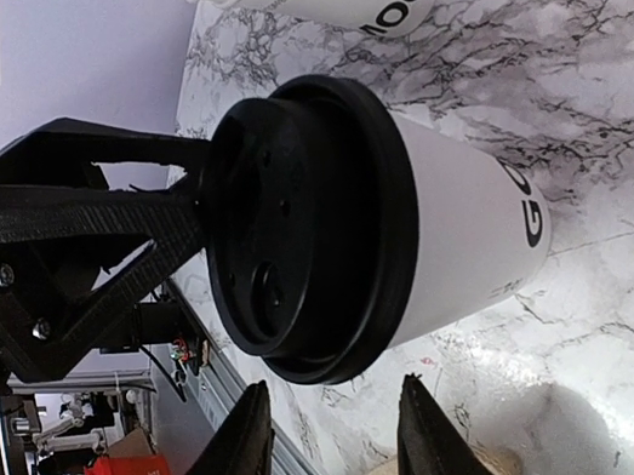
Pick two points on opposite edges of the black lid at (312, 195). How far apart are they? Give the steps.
Real size ≈ 7.9 cm
Edges: (312, 76), (312, 383)
Size in the image = 383 - 76 = 307 px
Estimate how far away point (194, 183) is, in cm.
14.9
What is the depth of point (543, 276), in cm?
16.0
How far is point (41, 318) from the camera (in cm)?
10.1
